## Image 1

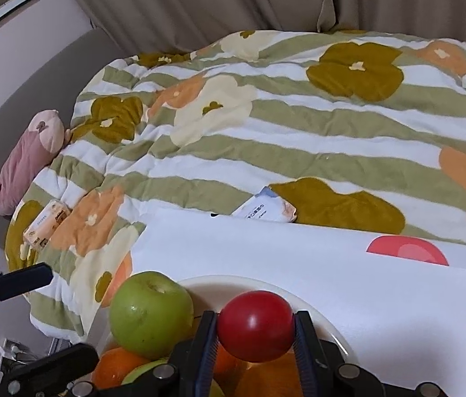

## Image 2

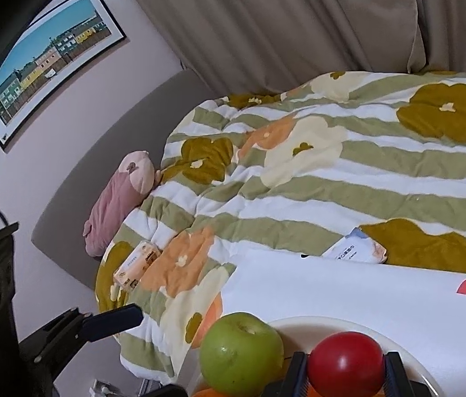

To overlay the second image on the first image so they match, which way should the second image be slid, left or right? left
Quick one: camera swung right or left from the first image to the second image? left
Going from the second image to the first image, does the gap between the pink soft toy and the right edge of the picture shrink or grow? grow
